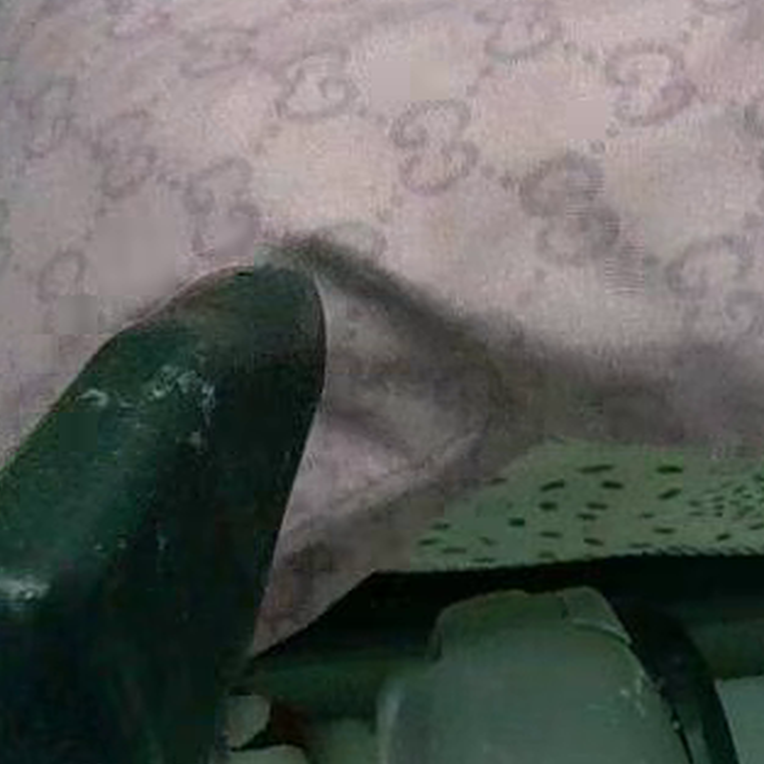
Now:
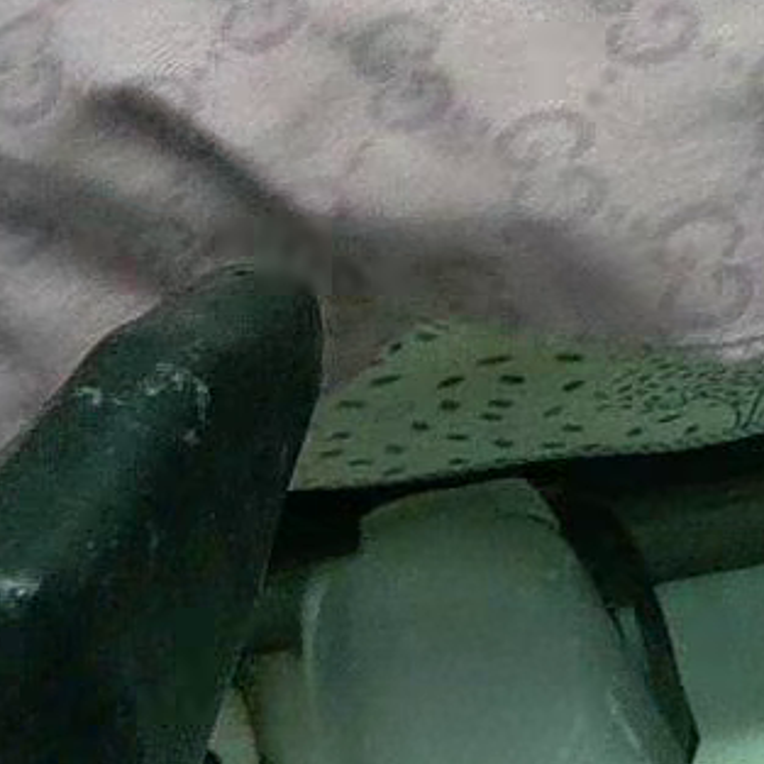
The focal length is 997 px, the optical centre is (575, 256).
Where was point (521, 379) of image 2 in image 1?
[620, 485]
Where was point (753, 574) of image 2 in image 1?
out of view
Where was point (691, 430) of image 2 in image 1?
out of view
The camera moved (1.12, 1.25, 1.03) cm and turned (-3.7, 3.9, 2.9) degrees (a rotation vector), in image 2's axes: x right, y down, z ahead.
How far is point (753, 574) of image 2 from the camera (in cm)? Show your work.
Match in image 1: out of view, so can't triangulate
Estimated depth ≈ 54.9 cm
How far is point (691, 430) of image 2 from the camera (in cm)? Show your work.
Match in image 1: out of view, so can't triangulate
Estimated depth ≈ 34.1 cm
